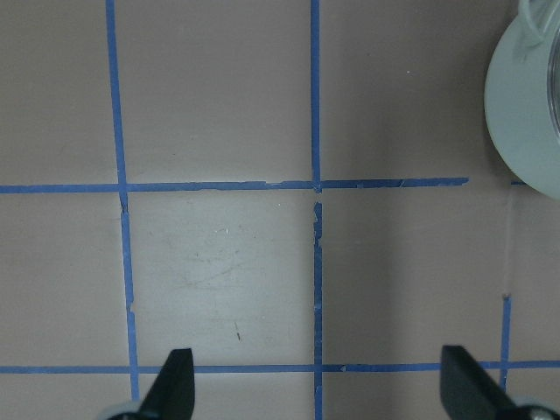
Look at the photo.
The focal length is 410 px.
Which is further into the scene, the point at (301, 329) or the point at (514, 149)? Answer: point at (301, 329)
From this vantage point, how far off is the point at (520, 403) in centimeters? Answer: 53.0
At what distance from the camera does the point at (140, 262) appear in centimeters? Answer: 51.0
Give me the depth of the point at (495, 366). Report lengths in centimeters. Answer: 52.4
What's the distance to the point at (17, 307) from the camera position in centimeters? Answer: 52.0
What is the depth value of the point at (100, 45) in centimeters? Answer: 47.6
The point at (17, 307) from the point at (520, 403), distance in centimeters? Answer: 66.6
